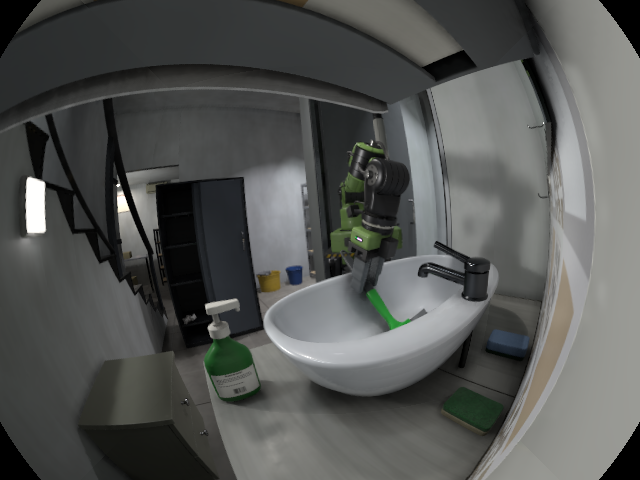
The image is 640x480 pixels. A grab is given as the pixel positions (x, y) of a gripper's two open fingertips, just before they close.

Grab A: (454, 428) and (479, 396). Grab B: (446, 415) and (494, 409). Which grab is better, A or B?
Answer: A

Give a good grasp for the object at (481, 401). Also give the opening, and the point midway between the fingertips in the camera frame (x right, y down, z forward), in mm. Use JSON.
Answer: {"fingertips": [[450, 432], [484, 394]], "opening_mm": 89, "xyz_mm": [200, 230, 183]}

